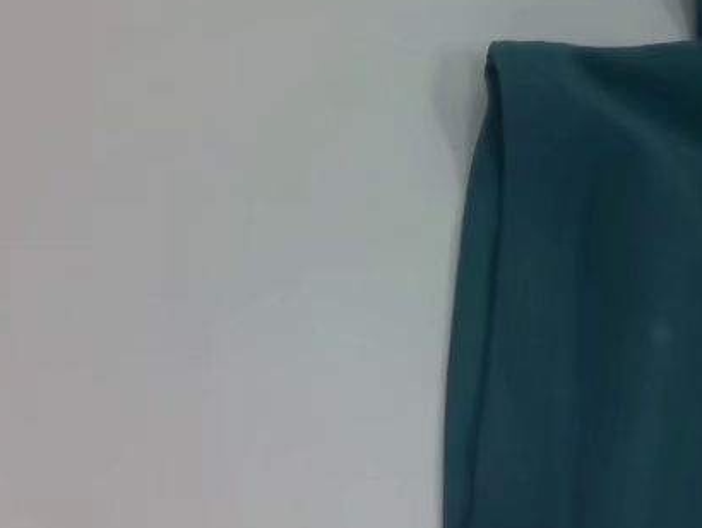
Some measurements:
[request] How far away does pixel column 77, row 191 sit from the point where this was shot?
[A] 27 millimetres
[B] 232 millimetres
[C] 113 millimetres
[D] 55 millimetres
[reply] B
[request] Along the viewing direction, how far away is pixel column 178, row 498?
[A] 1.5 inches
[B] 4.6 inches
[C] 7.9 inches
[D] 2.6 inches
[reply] C
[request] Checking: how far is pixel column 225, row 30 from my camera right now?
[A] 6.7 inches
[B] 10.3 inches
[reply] B
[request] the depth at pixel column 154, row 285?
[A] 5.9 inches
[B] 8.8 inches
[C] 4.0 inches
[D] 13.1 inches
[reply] B
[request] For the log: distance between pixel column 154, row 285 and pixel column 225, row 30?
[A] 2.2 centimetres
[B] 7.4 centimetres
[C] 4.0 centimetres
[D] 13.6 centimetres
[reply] B
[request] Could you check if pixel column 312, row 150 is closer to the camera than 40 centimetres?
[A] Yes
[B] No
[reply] A
